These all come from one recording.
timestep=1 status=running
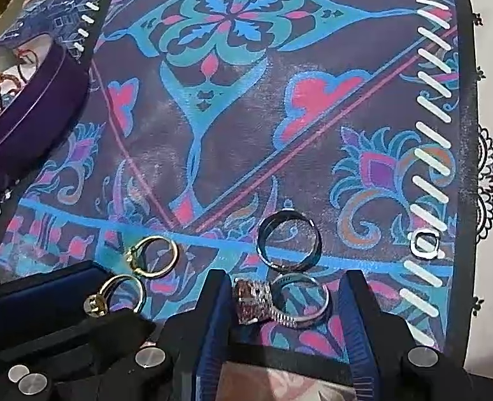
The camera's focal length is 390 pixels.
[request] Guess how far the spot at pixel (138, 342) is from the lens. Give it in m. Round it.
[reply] The range from the camera to the spot at pixel (138, 342) is 0.12 meters.
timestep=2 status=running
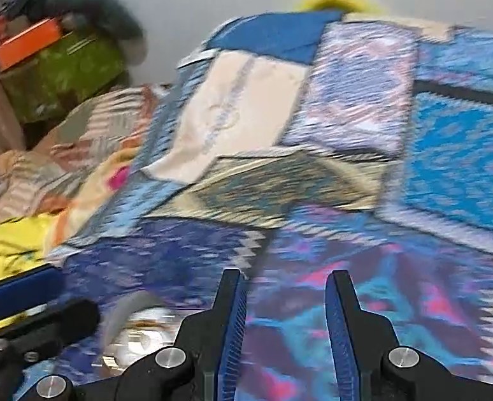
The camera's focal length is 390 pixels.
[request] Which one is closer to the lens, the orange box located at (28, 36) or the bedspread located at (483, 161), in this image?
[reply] Comparing the orange box located at (28, 36) and the bedspread located at (483, 161), the smaller distance from the camera belongs to the bedspread.
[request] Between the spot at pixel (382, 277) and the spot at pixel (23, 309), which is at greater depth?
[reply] Comparing the spot at pixel (23, 309) and the spot at pixel (382, 277), the more distant object is the spot at pixel (382, 277).
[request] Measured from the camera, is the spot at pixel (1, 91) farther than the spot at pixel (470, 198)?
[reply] yes
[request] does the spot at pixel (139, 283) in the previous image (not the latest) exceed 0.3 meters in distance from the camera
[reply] no
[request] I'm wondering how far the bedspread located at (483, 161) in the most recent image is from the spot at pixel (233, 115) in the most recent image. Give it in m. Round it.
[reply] In the real scene, the spot at pixel (233, 115) in the most recent image and the bedspread located at (483, 161) in the most recent image are separated by 0.37 meters, point to point.
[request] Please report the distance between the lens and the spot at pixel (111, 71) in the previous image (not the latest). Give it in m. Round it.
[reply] The camera sees the spot at pixel (111, 71) in the previous image (not the latest) at a depth of 0.19 meters.
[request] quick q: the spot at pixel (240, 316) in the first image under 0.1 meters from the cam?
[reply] no
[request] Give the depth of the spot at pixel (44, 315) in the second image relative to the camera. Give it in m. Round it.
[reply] The camera sees the spot at pixel (44, 315) in the second image at a depth of 0.14 meters.
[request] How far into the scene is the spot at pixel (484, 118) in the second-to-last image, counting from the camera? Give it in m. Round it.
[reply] The camera is separated from the spot at pixel (484, 118) in the second-to-last image by 0.12 meters.
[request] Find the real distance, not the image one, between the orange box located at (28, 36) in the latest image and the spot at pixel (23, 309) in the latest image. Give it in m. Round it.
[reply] Straight-line distance, the orange box located at (28, 36) in the latest image to the spot at pixel (23, 309) in the latest image: 1.51 meters.
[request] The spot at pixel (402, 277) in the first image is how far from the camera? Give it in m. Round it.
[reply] The estimated depth of the spot at pixel (402, 277) in the first image from the camera is 0.12 meters.
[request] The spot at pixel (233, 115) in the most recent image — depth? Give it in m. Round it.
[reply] The spot at pixel (233, 115) in the most recent image is at a depth of 0.60 meters.
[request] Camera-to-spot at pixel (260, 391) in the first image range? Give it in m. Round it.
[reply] The spot at pixel (260, 391) in the first image appears at a camera distance of 0.11 meters.
